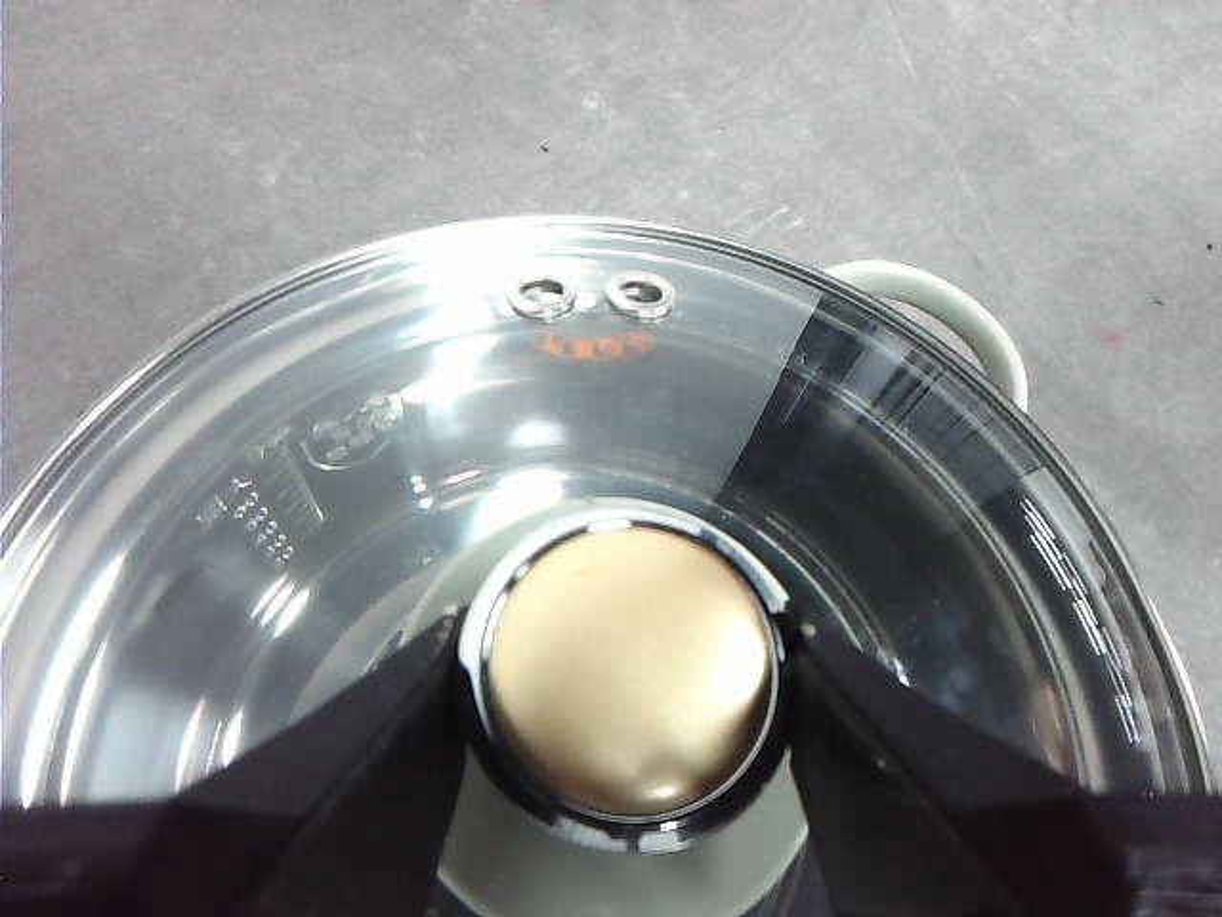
Please work out how wide the round knob is. Tell me briefly.
Answer:
The real width of the round knob is roughly 4 cm.
